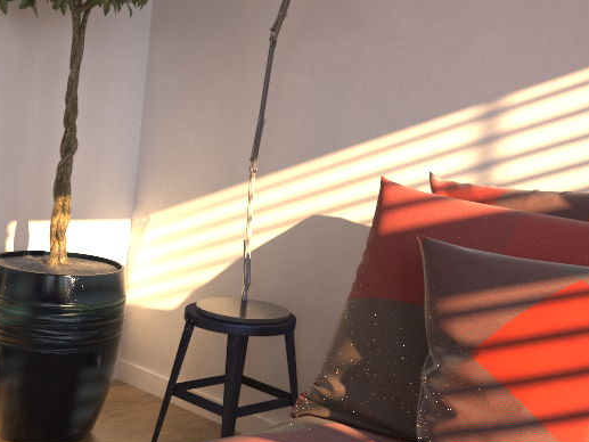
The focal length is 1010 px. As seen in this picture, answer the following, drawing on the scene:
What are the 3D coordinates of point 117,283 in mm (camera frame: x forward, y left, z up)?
(3109, 542, -190)

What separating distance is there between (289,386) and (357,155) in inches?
31.1

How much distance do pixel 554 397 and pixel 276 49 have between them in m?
1.88

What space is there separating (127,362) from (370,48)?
1.58 metres

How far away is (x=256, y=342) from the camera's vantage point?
11.0 ft

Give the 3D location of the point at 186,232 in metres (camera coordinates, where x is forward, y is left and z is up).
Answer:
(3.60, 0.38, -0.04)

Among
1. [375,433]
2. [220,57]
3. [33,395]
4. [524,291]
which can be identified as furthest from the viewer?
[220,57]

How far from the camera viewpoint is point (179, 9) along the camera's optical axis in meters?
3.61

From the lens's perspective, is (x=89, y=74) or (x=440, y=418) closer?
(x=440, y=418)

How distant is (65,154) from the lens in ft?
10.2

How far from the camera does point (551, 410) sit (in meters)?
1.66

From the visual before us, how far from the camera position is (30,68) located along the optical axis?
339 centimetres

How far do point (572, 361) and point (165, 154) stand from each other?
2.22m

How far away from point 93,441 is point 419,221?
1.51 m

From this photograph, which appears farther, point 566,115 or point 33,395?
point 33,395

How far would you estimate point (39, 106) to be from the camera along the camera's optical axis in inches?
135

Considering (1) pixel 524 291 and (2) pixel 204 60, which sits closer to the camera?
(1) pixel 524 291

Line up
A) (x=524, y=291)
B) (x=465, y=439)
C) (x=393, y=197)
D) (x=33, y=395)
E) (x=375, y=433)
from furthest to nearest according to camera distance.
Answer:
1. (x=33, y=395)
2. (x=393, y=197)
3. (x=375, y=433)
4. (x=524, y=291)
5. (x=465, y=439)

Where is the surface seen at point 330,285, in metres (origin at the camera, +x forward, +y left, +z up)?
(3.14, -0.11, -0.20)

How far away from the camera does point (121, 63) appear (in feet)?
12.0

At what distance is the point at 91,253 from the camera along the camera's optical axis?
3.70m

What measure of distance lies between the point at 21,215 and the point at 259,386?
103 cm

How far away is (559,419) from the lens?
1.65 meters
